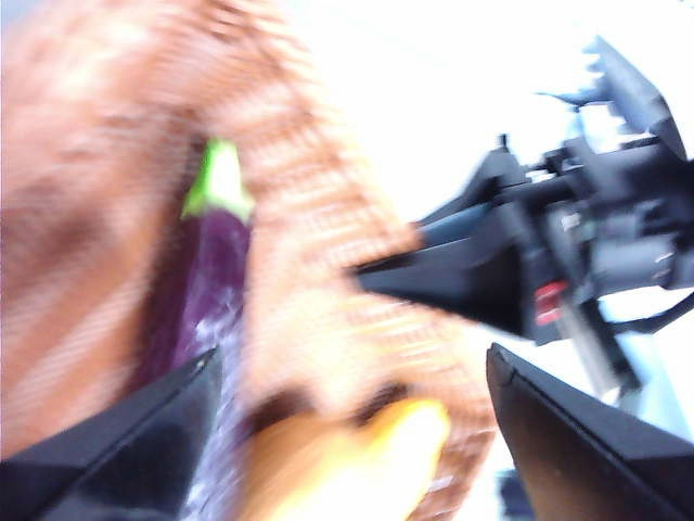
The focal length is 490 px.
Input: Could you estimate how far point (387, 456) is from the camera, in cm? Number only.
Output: 20.6
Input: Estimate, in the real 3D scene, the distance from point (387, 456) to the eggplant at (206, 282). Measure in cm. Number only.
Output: 10.3
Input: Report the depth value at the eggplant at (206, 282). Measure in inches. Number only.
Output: 7.3
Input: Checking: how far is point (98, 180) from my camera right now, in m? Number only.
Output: 0.199
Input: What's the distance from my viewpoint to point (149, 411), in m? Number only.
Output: 0.081
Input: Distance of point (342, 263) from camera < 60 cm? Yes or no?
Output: yes
